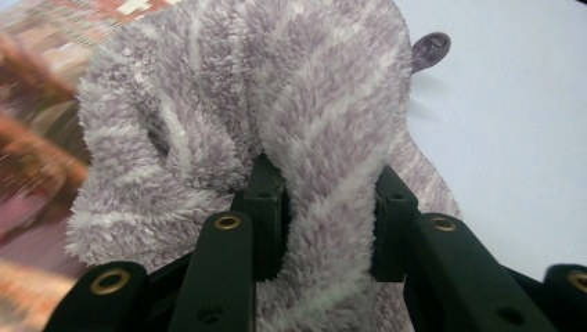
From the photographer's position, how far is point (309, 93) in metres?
0.078

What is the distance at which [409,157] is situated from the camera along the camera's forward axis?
0.328 feet

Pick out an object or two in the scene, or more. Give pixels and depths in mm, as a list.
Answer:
- sock [277,118]: 80 mm

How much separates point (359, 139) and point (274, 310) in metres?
0.048

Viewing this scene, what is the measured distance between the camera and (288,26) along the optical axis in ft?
0.269

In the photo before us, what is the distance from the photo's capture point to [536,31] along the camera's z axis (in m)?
0.222

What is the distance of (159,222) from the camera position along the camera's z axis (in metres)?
0.088

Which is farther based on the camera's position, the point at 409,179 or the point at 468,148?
the point at 468,148

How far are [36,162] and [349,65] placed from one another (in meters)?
0.123

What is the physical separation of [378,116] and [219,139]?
47 millimetres

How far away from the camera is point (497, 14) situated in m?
0.225

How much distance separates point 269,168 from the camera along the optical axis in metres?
0.086

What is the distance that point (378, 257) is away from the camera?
74mm

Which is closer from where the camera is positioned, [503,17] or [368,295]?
[368,295]

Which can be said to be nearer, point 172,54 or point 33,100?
point 172,54

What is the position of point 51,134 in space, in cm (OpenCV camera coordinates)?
(-9.8, -1.3, 12.2)

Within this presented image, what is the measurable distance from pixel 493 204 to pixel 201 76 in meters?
0.145

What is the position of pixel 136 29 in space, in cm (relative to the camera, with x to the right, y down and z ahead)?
(-4.9, -4.2, 9.3)
